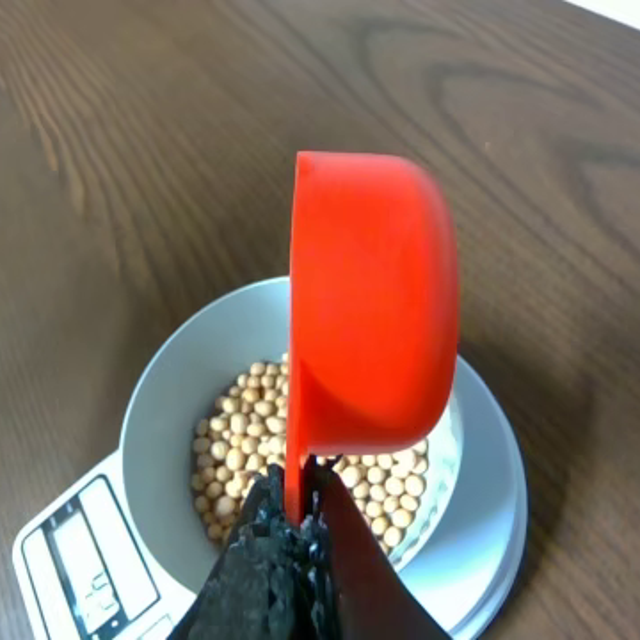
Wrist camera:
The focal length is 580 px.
d(the scoop seen at x=376, y=290, the white scale seen at x=102, y=594): 22.4 centimetres
width of the scoop in scene: 2.7 centimetres
the white scale depth value: 25.1 centimetres
the scoop measured length: 5.3 centimetres
